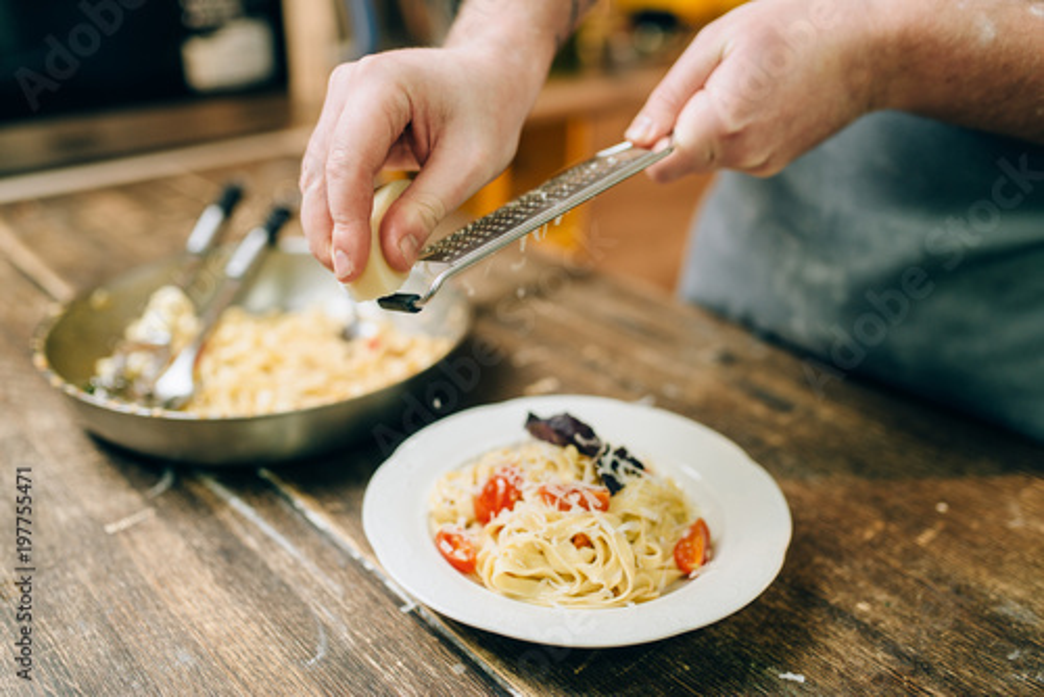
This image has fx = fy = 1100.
Find the depth of the metal fork at column 161, row 326. Report lengths in centimeters. No need to be exact. Don't use digits. Answer: eighty-seven centimetres
Could you tell me how far apart the metal fork at column 161, row 326 and the metal grater at column 518, row 220 really are? Report lengths in centimeters. No need to be exact. Don't use digits. Answer: thirty-eight centimetres
Range to the pasta on plate at column 566, row 520? Report lengths in centimeters. No need to be exact. Don't use digits. Answer: sixty-three centimetres
What depth does the camera see the metal grater at column 518, row 220 at? Report lengths in centimeters. No need to be exact. Don't use digits. Answer: sixty-one centimetres
Next: the pasta in pan at column 272, row 357 or the spot at column 1013, row 543, which is closer to the camera? Answer: the spot at column 1013, row 543
